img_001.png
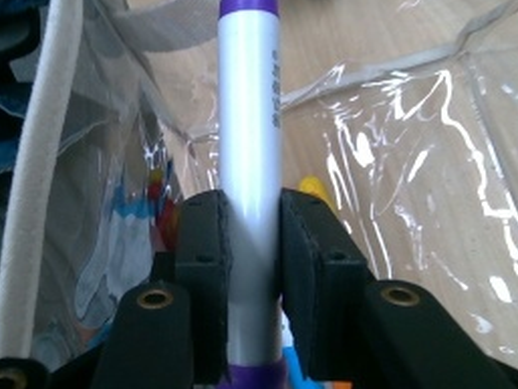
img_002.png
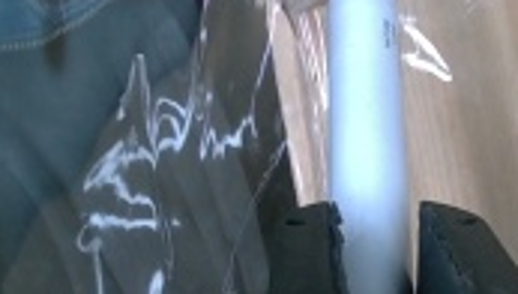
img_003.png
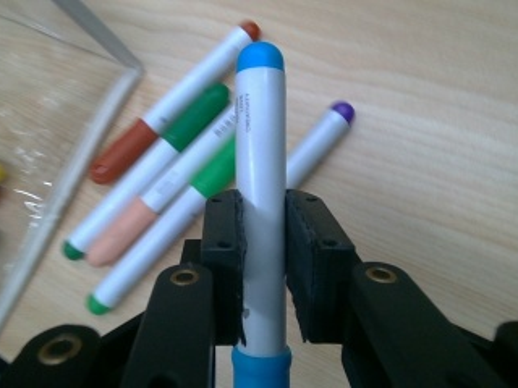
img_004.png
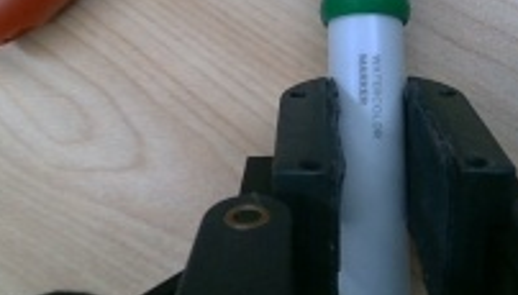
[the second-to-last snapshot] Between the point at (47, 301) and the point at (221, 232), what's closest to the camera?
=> I'd say the point at (221, 232).
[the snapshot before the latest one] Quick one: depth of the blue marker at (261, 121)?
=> That's 0.099 m.
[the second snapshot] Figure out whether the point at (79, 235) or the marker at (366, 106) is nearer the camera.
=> It's the marker at (366, 106).
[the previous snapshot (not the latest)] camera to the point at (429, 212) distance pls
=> Around 0.186 m.
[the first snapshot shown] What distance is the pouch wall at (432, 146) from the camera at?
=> Somewhere near 0.298 m.
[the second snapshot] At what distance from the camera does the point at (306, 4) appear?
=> Roughly 0.232 m.
